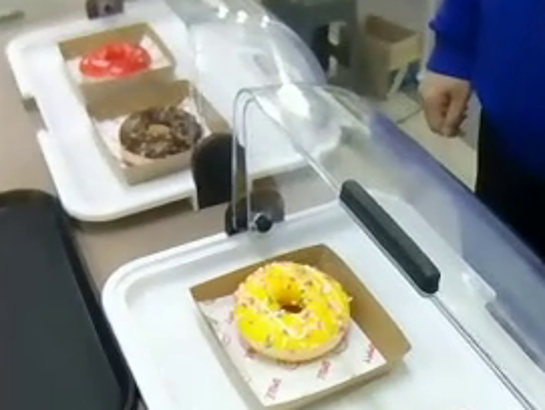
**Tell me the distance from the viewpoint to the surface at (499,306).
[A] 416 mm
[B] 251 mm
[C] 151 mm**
[A] 416 mm

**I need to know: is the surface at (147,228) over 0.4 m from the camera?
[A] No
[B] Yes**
[B] Yes

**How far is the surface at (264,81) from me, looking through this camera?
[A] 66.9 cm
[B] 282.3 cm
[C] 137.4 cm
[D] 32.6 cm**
[A] 66.9 cm

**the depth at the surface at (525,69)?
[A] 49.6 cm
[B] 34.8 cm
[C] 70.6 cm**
[C] 70.6 cm

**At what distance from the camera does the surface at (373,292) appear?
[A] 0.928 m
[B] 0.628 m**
[B] 0.628 m

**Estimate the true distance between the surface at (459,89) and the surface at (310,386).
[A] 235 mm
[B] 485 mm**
[B] 485 mm

